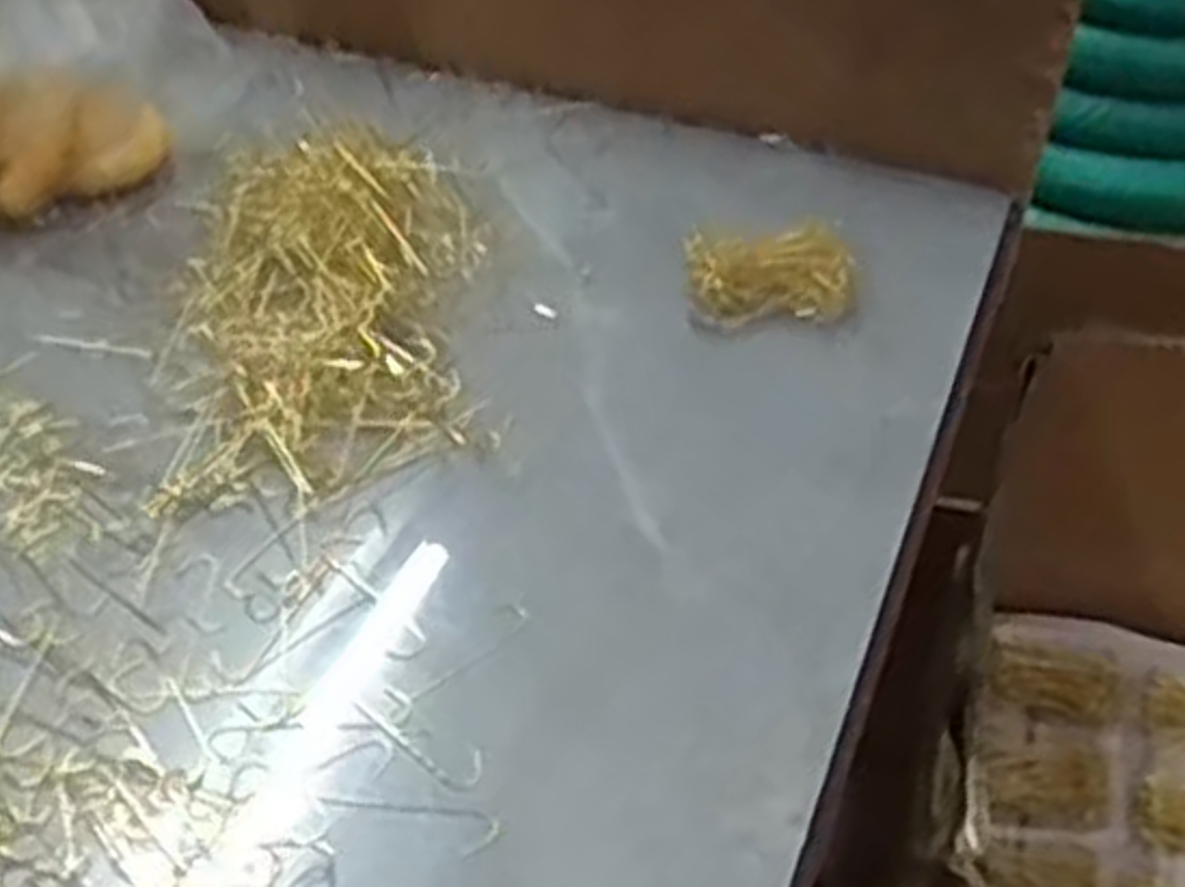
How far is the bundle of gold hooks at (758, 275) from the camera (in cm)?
62.3
